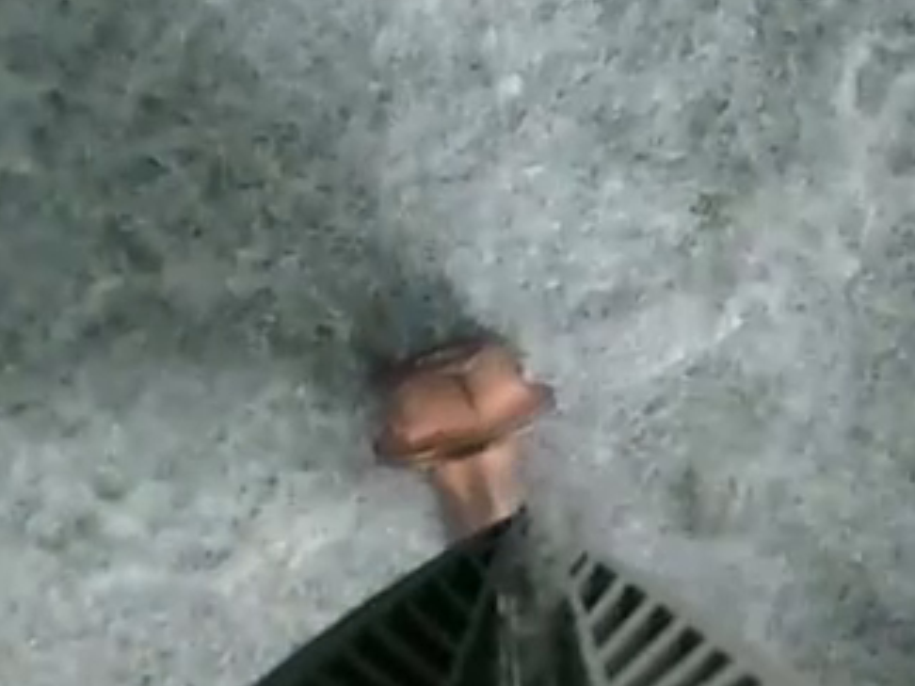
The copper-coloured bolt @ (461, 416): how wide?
0.8 inches
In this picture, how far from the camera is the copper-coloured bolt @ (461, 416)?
5.5 inches
